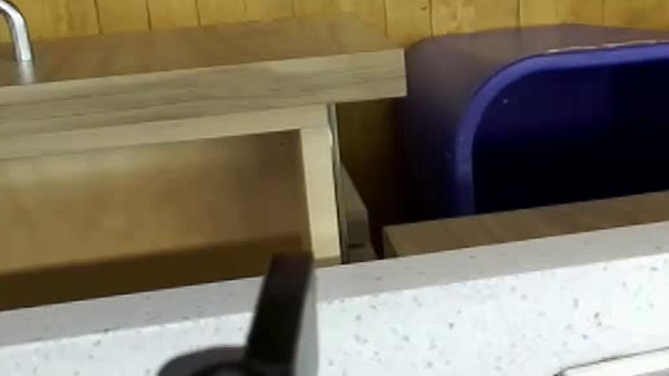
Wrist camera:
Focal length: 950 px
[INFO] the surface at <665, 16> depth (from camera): 48.9 in
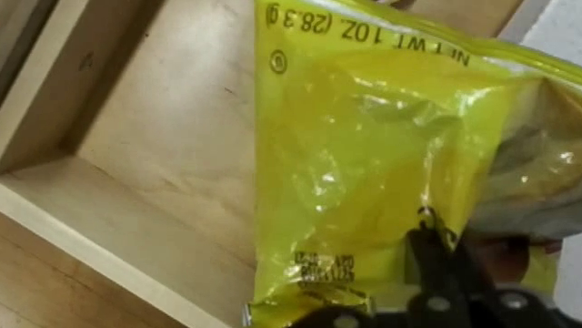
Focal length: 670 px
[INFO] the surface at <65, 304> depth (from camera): 50.2 in
